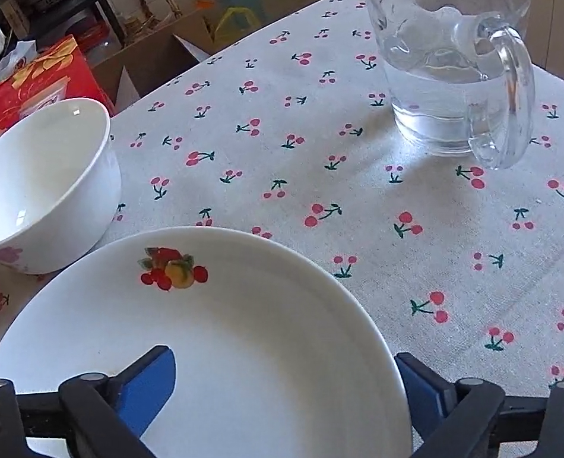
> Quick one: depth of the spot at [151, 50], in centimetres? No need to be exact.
approx. 90 centimetres
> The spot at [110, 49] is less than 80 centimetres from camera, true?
no
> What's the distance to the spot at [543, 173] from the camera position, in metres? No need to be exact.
approx. 0.19 metres
